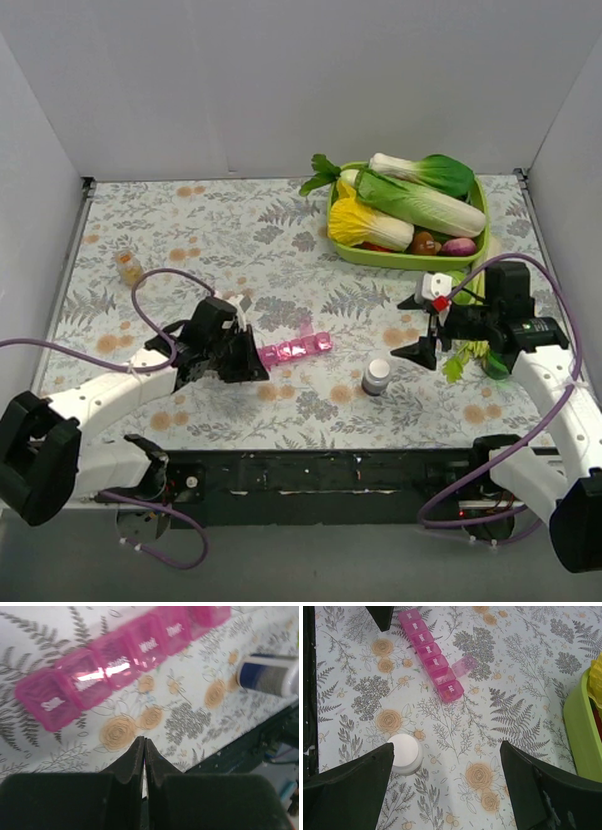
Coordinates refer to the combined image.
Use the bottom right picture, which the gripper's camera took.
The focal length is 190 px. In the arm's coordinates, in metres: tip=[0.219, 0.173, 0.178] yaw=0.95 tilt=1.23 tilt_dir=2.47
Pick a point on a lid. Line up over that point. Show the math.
Lid: at (463, 665)
Spot straight below the gripper: (432, 771)
Offset right in the picture ~ 0.054 m
Offset up in the picture ~ 0.198 m
Picture right, in the arm's axes = (cos(yaw), sin(yaw)) = (cos(0.95), sin(0.95)) = (0.582, 0.813)
Picture up, in the arm's axes = (-sin(yaw), cos(yaw)) = (-0.813, 0.582)
Move = offset right * picture right + offset up * picture up = 0.054 * (0.582, 0.813) + 0.198 * (-0.813, 0.582) = (-0.130, 0.159) m
Target = tip + move = (0.219, 0.173) + (-0.130, 0.159) = (0.089, 0.332) m
Distance to move = sqrt((-0.130)**2 + 0.159**2) = 0.205 m
Lined up before the move (within 0.02 m)? 0.205 >= 0.02, so no
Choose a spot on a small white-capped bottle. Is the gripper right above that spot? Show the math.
Small white-capped bottle: at (405, 753)
Spot straight below the gripper: (432, 771)
Offset right in the picture ~ -0.036 m
Offset up in the picture ~ 0.009 m
Picture right, in the arm's axes = (cos(yaw), sin(yaw)) = (cos(0.95), sin(0.95)) = (0.582, 0.813)
Picture up, in the arm's axes = (-sin(yaw), cos(yaw)) = (-0.813, 0.582)
Move = offset right * picture right + offset up * picture up = -0.036 * (0.582, 0.813) + 0.009 * (-0.813, 0.582) = (-0.028, -0.024) m
Target = tip + move = (0.219, 0.173) + (-0.028, -0.024) = (0.191, 0.149) m
Distance to move = sqrt((-0.028)**2 + (-0.024)**2) = 0.037 m
Lined up (within 0.02 m)? 0.037 >= 0.02, so no
